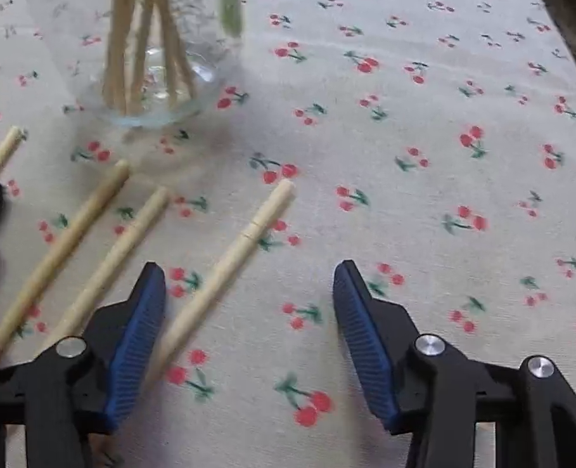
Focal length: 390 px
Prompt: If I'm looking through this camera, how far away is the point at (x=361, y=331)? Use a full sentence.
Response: The z-distance from the camera to the point at (x=361, y=331) is 3.8 inches.

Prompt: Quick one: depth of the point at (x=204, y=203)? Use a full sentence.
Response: Along the camera's viewing axis, the point at (x=204, y=203) is 5.7 inches out.

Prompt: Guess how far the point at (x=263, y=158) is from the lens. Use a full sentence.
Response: The z-distance from the camera to the point at (x=263, y=158) is 6.1 inches.

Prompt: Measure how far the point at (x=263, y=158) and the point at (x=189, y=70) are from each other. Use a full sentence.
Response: Between the point at (x=263, y=158) and the point at (x=189, y=70), the distance is 1.8 inches.

